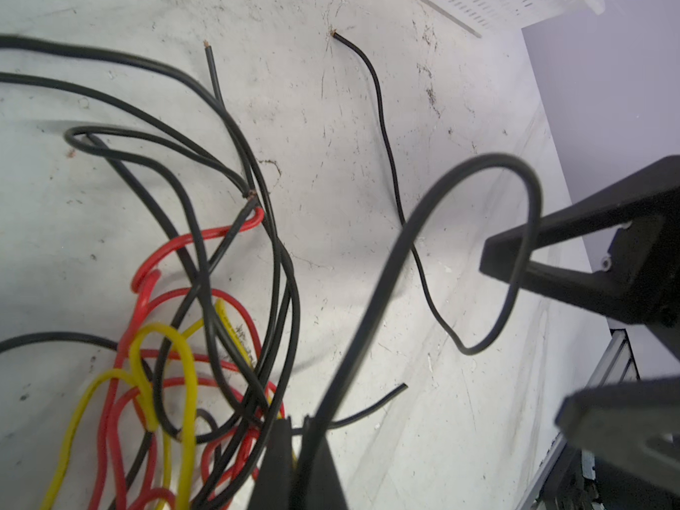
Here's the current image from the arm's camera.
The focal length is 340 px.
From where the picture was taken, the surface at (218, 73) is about 0.168 meters away.
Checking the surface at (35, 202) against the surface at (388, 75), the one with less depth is the surface at (35, 202).
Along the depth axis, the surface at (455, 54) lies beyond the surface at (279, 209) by 0.196 meters.
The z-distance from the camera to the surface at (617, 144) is 0.571 meters.
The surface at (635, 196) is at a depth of 0.138 meters.
